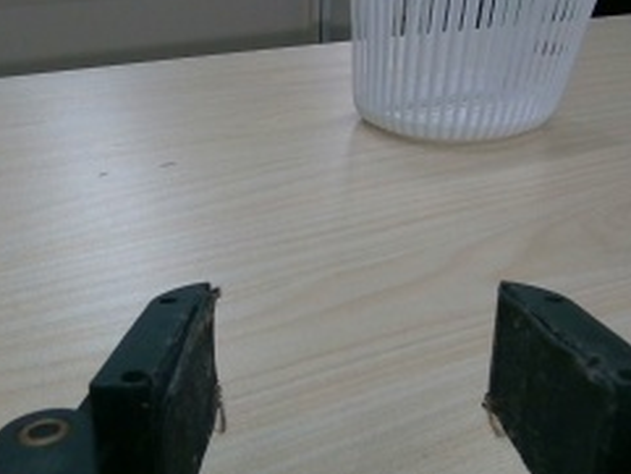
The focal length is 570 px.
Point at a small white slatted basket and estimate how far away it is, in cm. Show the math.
Pixel: (464, 32)
Endpoints: (354, 54), (577, 54)
Size in the image = 577 − 354 = 223 px
Real size ≈ 11.9 cm
Depth = focal length × real size ÷ size in the image = 570 × 11.9 ÷ 223 = 30.4 cm
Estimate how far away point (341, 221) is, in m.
0.254
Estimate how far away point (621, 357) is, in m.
0.075
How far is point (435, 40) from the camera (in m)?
0.283
